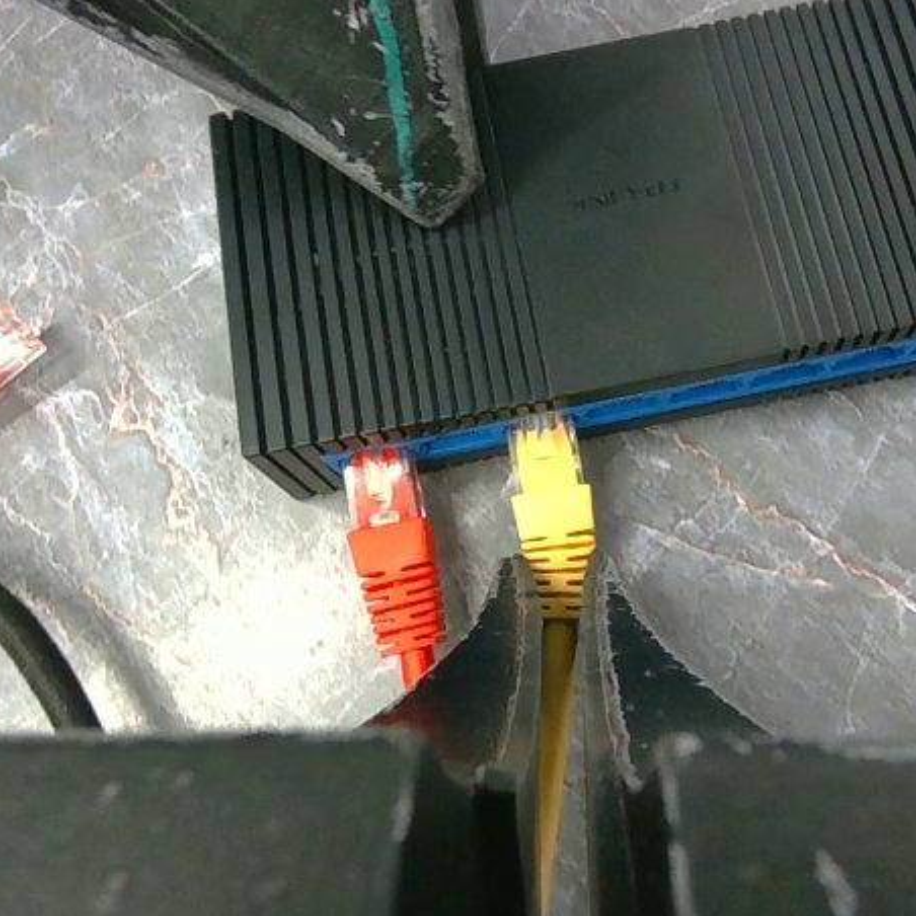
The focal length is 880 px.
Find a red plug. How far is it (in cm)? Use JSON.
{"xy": [392, 540], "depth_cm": 14.7}
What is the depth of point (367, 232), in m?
0.148
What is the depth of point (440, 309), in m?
0.146
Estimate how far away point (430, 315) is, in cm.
14.5
